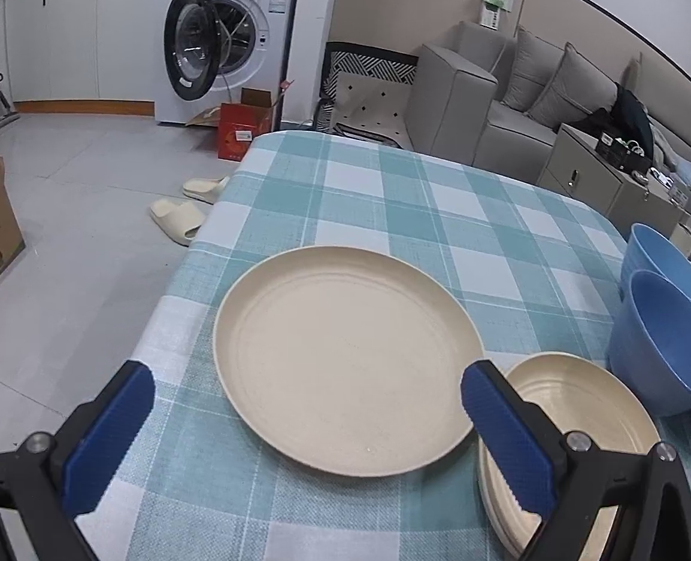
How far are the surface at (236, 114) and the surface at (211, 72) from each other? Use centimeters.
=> Roughly 19.4cm in a straight line.
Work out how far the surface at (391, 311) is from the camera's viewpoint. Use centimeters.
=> 30.6cm.
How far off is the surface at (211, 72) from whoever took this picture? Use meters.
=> It's 1.097m away.
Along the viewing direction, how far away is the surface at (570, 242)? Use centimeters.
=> That's 49.2cm.
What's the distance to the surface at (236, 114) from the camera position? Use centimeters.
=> Looks like 122.9cm.
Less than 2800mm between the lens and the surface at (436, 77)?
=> yes
